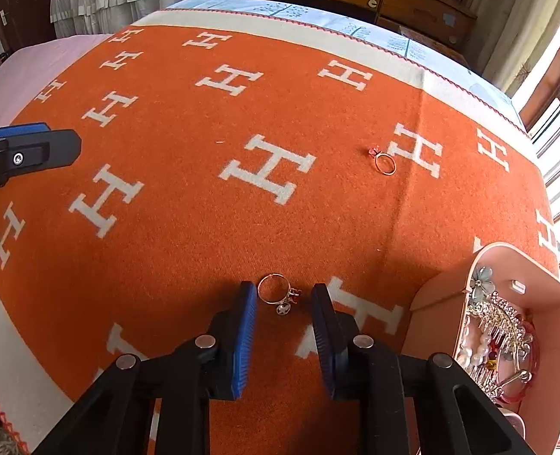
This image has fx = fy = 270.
which one is more distant the spot at pixel (474, 156) or the spot at pixel (447, 259)
the spot at pixel (474, 156)
I want to know how far the spot at pixel (431, 273) is from the camera.
Roughly 138 millimeters from the viewpoint.
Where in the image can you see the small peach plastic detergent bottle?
I can't spot any small peach plastic detergent bottle.
How far back from the lens is the orange blanket at (185, 173)?
I'd estimate 159 millimeters.
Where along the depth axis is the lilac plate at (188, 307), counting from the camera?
The camera can't see the lilac plate from here.
Need depth of the red stone from the camera.
Roughly 173 millimeters.
